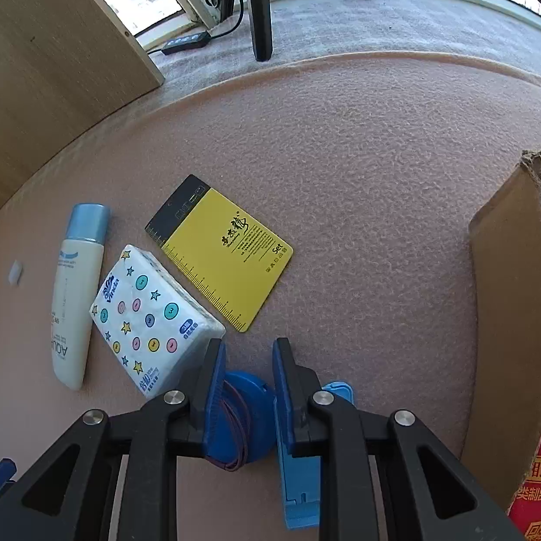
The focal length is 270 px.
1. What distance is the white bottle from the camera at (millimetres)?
161
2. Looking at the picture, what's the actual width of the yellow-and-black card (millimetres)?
49
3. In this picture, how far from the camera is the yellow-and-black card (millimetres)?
143
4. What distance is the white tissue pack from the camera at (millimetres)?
121
